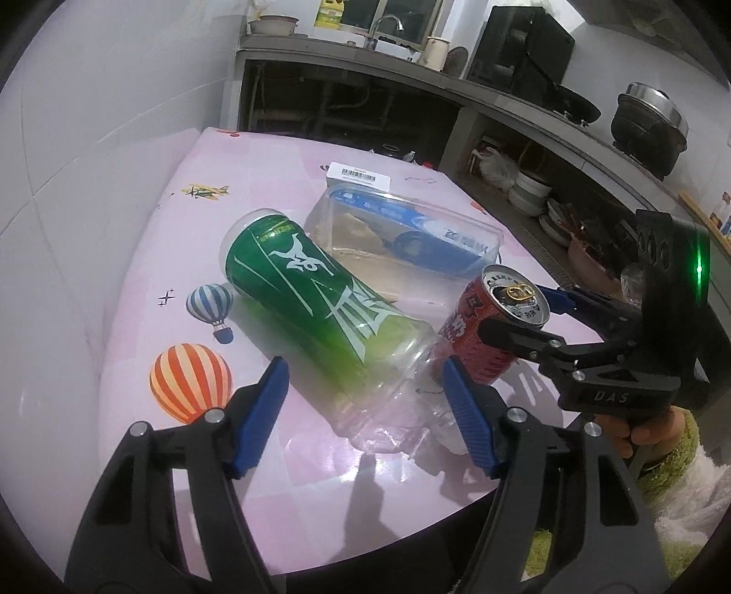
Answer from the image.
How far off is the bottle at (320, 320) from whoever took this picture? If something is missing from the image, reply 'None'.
15.2 cm

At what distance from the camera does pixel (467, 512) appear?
13.1 cm

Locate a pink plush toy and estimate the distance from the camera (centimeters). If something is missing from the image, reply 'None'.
None

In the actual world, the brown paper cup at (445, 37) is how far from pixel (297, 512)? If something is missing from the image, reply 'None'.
None

